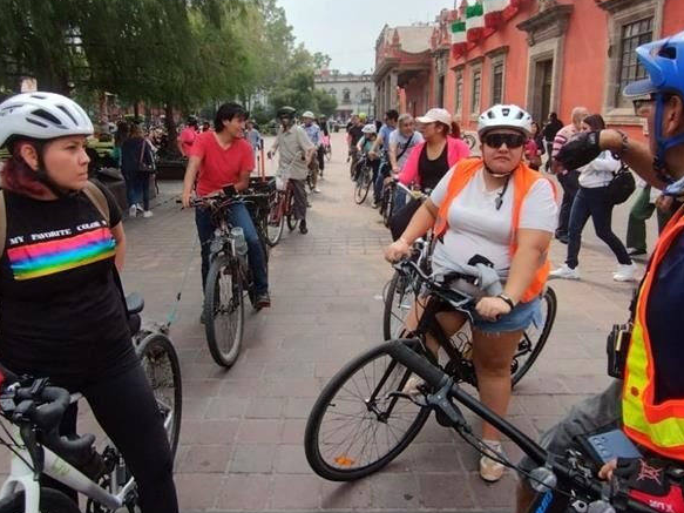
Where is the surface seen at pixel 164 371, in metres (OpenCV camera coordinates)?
(-0.87, 0.56, 2.98)

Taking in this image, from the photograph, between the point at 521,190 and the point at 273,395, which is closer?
the point at 521,190

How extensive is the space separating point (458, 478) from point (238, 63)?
1705 cm

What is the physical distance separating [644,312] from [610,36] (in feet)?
48.3

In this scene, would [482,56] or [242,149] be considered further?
[482,56]

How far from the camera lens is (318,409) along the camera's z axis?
2.80m

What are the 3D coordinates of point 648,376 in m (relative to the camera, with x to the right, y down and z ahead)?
(0.67, 0.26, 1.35)

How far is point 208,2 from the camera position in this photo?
505 inches

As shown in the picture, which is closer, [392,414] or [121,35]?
[392,414]

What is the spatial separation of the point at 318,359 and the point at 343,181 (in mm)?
14611

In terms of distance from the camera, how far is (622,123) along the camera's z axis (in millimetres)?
13471

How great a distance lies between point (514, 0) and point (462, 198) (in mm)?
18864

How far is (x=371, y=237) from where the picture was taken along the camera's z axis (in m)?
9.50

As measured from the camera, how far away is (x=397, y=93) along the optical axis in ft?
173

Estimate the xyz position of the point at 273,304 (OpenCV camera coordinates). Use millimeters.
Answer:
(-668, 476, 6018)

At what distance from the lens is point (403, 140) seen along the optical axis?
29.8 ft

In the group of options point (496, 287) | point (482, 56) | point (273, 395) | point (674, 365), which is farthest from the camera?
point (482, 56)

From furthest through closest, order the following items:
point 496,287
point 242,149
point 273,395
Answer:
point 242,149, point 273,395, point 496,287

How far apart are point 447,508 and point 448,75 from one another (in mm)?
31443

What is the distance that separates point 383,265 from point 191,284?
2335 millimetres

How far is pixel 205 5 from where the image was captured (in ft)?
42.1

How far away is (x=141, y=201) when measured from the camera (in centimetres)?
1226

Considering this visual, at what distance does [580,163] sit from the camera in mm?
2065
